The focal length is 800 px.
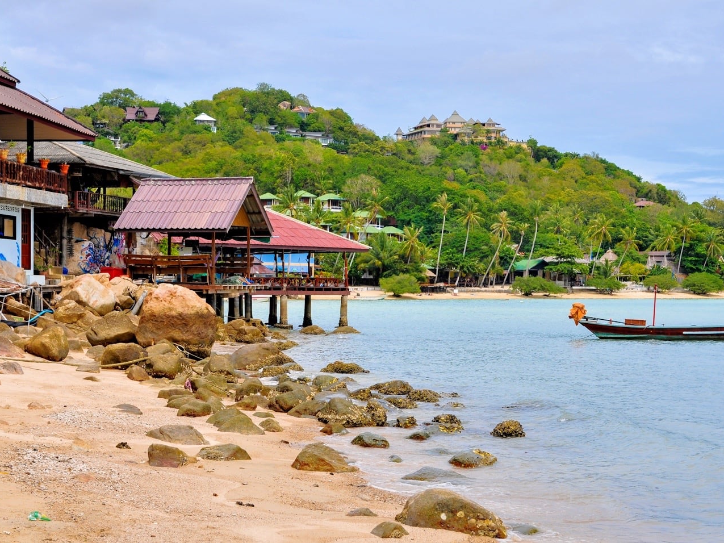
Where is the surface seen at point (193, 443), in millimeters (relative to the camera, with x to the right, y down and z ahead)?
(-2110, 2157, 9979)

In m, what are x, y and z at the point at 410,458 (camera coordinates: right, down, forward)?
(0.73, 2.78, 11.88)

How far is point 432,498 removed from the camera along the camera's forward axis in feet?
26.0

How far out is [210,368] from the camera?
17.8m

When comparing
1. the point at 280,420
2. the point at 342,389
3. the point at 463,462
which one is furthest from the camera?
the point at 342,389

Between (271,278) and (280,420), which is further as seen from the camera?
(271,278)

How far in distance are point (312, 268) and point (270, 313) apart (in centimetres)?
1056

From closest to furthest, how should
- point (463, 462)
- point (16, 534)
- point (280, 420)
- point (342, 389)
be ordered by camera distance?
1. point (16, 534)
2. point (463, 462)
3. point (280, 420)
4. point (342, 389)

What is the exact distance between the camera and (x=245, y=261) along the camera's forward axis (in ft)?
100

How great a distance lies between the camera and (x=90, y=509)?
6495mm

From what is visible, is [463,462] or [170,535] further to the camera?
[463,462]

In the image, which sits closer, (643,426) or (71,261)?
(643,426)

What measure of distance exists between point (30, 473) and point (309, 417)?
310 inches

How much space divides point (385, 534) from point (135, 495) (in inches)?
90.0

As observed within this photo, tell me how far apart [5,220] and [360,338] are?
56.5ft

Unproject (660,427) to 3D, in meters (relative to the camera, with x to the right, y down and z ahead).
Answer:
(6.03, 3.15, 16.05)

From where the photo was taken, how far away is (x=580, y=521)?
9277 mm

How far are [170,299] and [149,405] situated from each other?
6.36m

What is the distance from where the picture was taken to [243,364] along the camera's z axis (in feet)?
69.9

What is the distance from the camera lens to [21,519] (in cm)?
587

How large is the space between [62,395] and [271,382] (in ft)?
25.7

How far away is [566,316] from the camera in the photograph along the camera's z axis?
2418 inches

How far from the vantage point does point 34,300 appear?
833 inches
